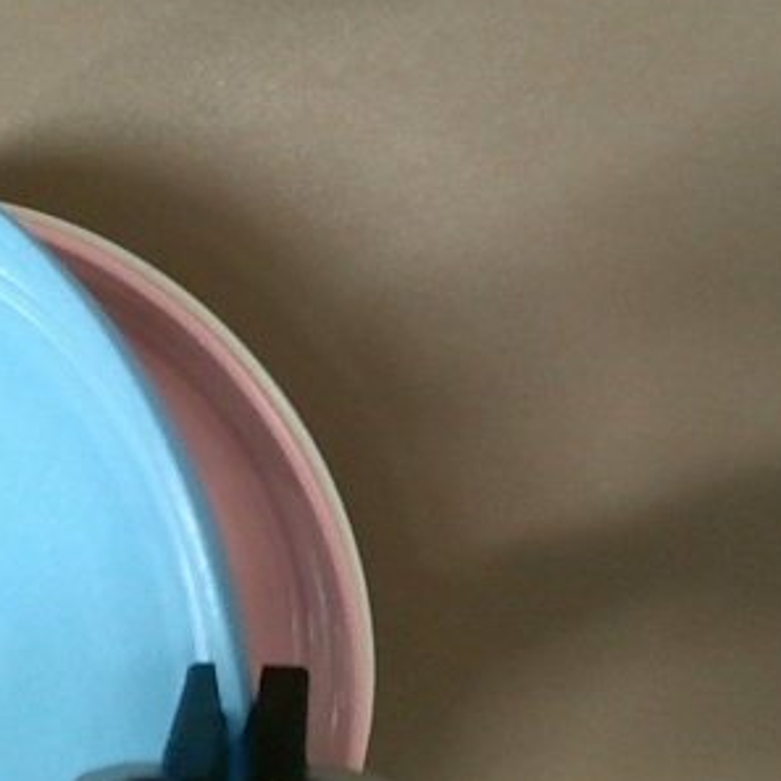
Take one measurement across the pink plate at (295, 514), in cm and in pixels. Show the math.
Physical span ≈ 11.2 cm
Opposite edges: (116, 245), (370, 723)
Span in pixels = √((370 − 116)² + (723 − 245)²) = 541 px
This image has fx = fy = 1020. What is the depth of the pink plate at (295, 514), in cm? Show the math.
Distance = focal length × physical span ÷ span in pixels = 1020 × 11.2 ÷ 541 = 21.1 cm
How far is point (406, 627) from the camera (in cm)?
23.5
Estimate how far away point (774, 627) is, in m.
0.216
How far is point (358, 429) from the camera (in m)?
0.231
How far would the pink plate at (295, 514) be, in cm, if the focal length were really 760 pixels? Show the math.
Distance = focal length × physical span ÷ span in pixels = 760 × 11.2 ÷ 541 = 15.7 cm
